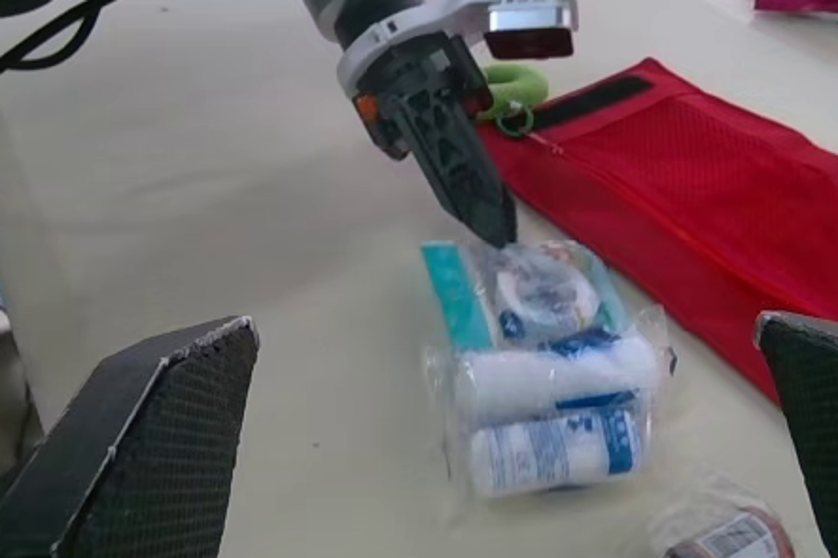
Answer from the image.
* **the white bandage roll at <500, 386> length:** 0.09 m
* **depth to the white bandage roll at <500, 386>:** 0.30 m
